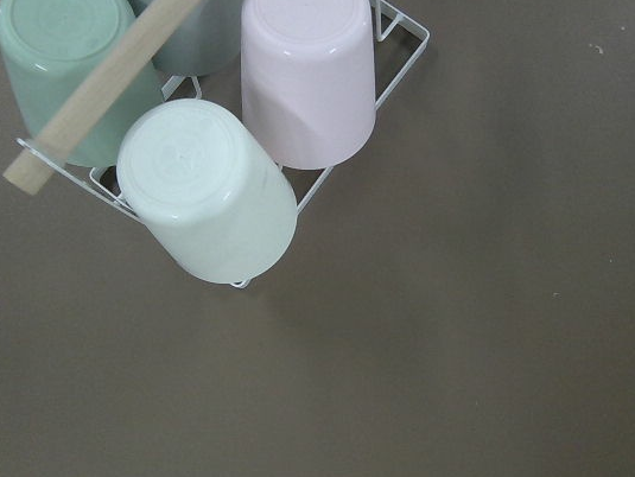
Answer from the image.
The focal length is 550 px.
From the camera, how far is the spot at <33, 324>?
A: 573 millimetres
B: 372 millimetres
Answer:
B
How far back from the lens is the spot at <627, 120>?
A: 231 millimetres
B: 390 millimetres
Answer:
B
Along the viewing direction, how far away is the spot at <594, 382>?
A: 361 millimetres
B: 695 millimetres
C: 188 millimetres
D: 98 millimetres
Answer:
A
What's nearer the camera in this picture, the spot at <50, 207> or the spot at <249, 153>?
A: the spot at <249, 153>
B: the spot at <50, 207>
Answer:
A
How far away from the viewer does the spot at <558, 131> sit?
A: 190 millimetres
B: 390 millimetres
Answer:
B
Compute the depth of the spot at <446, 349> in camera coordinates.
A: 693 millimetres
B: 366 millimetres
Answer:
B
